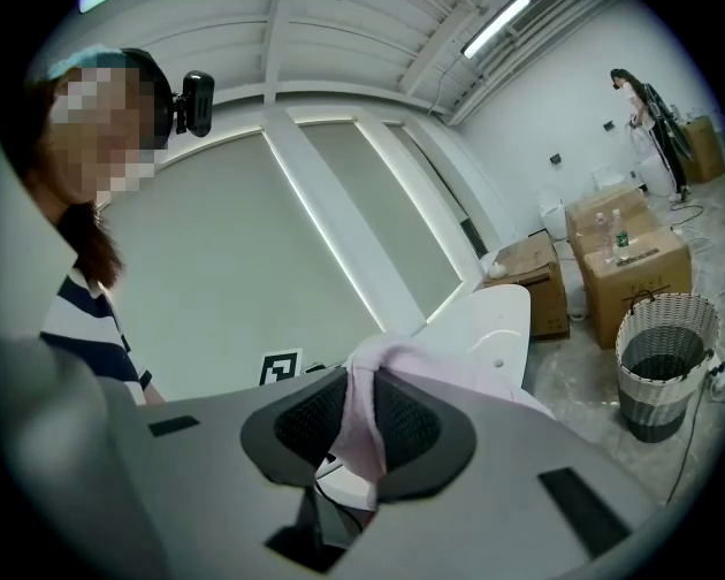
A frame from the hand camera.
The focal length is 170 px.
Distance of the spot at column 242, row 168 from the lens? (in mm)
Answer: approx. 949 millimetres
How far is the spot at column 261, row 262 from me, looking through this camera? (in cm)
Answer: approx. 92.2 centimetres
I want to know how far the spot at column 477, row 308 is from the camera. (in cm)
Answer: approx. 102.0 centimetres
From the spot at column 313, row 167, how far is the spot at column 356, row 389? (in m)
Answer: approx. 1.282 metres
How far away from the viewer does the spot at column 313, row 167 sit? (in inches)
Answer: approx. 38.7 inches
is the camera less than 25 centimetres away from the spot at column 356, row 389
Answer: yes
